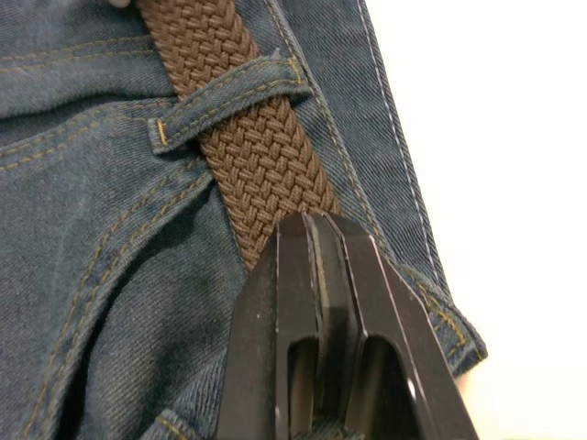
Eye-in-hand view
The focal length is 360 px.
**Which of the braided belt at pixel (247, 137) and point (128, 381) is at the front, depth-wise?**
The closer one is point (128, 381).

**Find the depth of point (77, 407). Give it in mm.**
Depth: 80 mm.

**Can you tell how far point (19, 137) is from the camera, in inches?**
Point (19, 137) sits about 4.4 in away.

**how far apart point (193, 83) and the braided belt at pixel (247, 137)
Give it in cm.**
About 2.4 cm, straight-line.

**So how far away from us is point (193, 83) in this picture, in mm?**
I'd estimate 106 mm.

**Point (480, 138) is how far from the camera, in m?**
Estimated at 0.115 m.

